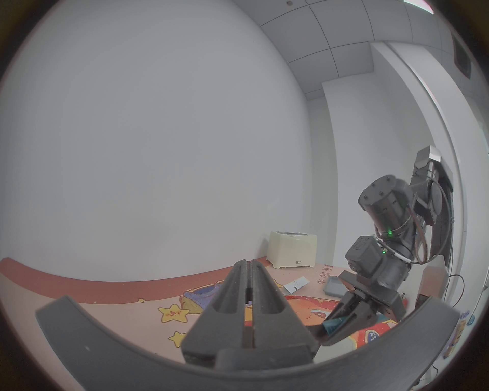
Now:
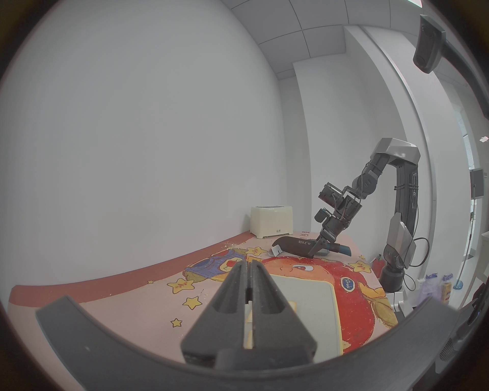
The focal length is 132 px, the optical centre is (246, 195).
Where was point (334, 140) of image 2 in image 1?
[364, 164]
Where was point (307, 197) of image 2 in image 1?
[332, 225]
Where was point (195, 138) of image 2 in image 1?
[218, 151]
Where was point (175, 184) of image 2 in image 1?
[189, 198]
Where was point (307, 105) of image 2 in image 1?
[336, 126]
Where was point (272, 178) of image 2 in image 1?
[296, 202]
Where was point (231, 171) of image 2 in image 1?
[253, 190]
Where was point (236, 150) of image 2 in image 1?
[261, 168]
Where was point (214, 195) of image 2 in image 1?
[231, 214]
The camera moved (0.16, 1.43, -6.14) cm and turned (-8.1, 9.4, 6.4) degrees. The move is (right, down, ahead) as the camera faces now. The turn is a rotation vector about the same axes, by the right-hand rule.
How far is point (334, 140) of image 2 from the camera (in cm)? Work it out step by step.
Match in image 1: (364, 164)
Lens distortion: too large to triangulate
Depth by eye ≈ 124.0 cm
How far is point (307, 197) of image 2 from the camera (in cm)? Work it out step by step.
Match in image 1: (332, 225)
Lens distortion: too large to triangulate
Depth by eye ≈ 145.5 cm
